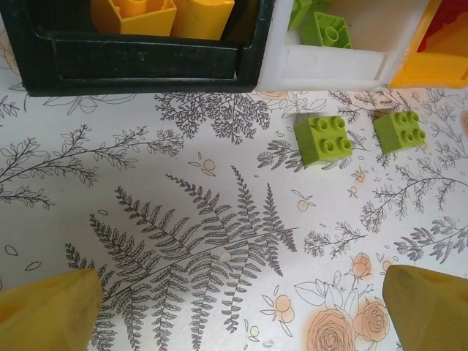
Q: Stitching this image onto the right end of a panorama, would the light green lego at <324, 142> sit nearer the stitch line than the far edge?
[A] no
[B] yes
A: A
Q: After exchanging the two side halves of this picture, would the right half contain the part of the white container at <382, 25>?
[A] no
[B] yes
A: A
